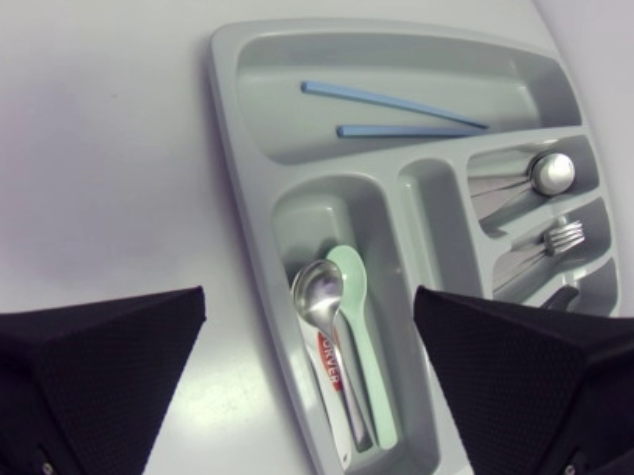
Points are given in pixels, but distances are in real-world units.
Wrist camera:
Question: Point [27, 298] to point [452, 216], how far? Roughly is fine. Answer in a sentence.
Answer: Point [452, 216] lies at a distance from point [27, 298] of about 23 centimeters.

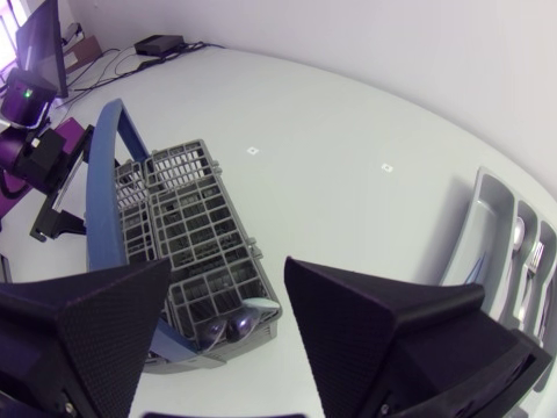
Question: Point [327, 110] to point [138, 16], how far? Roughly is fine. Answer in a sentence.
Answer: Point [138, 16] lies at a distance from point [327, 110] of about 117 centimeters.

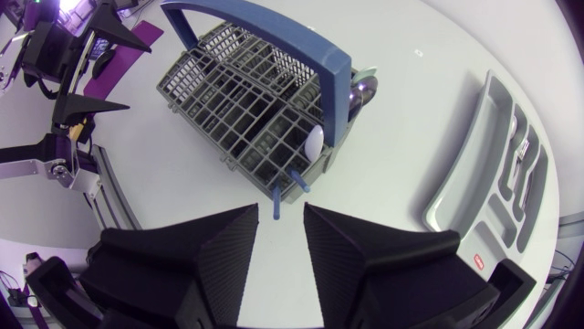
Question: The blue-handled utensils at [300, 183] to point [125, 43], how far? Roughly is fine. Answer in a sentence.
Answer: Point [125, 43] lies at a distance from the blue-handled utensils at [300, 183] of about 23 centimeters.

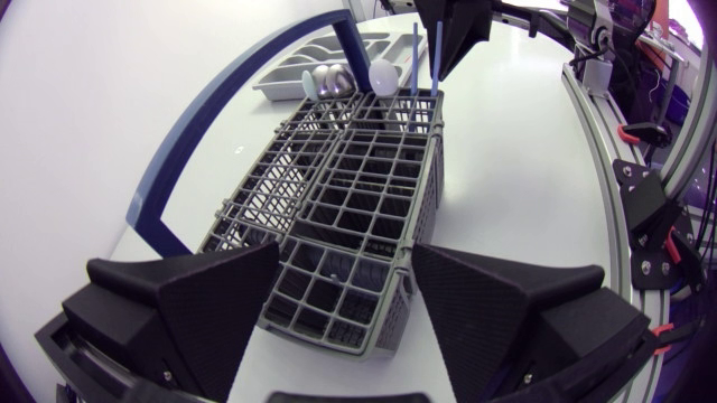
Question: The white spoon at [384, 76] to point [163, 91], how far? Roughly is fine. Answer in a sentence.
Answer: Point [163, 91] lies at a distance from the white spoon at [384, 76] of about 63 centimeters.

